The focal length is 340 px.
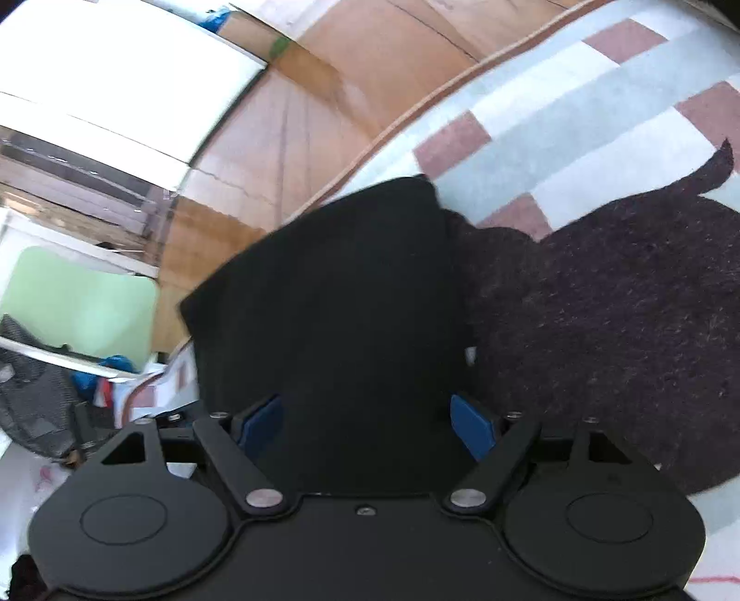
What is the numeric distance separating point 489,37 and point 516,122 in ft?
0.571

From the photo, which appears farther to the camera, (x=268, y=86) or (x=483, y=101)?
(x=268, y=86)

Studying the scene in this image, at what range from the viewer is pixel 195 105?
120.1cm

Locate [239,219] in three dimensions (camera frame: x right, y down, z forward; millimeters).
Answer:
(-242, -182, 631)

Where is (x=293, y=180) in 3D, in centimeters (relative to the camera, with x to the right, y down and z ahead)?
(-10.8, -20.3, 49.9)

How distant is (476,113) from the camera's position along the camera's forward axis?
26.5 cm

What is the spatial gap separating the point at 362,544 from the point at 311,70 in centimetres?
90.2

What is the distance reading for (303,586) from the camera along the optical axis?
41 millimetres

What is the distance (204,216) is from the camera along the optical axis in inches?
35.07

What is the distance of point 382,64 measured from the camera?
43.6 cm

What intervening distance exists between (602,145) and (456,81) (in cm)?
19.5

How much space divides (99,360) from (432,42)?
104.8 centimetres

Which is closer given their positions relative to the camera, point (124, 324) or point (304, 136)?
point (304, 136)

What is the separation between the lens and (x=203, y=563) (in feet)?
0.136

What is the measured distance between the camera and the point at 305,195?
45.3 centimetres

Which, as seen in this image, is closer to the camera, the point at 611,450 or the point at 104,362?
the point at 611,450

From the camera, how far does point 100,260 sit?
0.960m
